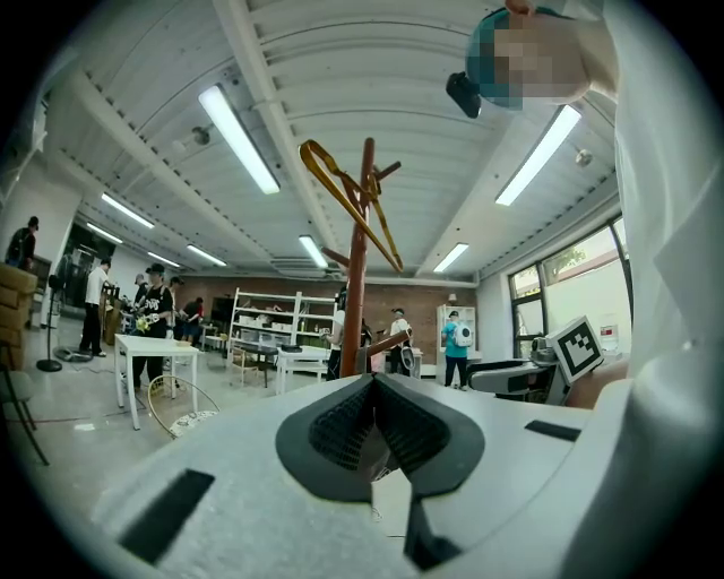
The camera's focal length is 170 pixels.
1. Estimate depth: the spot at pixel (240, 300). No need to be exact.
443cm
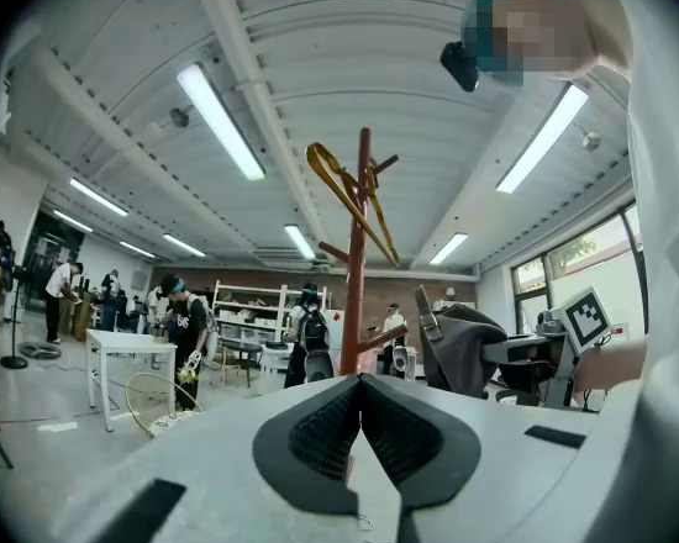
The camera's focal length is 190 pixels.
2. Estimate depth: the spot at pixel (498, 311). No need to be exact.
328cm
